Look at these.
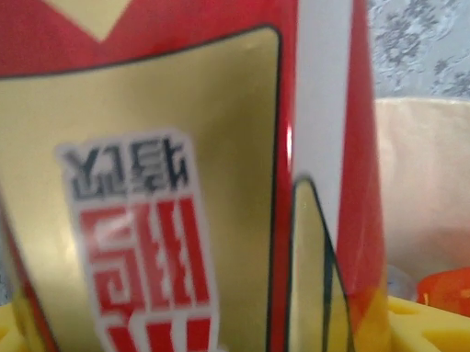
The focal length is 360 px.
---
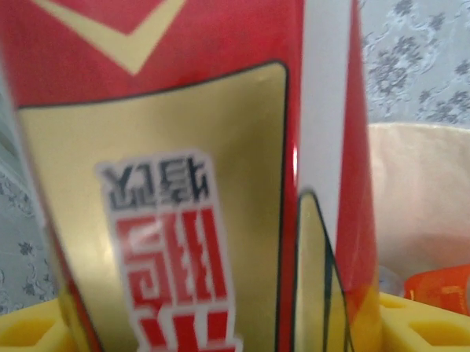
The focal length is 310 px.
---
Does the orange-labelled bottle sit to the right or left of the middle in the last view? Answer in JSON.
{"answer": "right"}
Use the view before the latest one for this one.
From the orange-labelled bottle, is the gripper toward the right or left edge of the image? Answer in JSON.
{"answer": "left"}
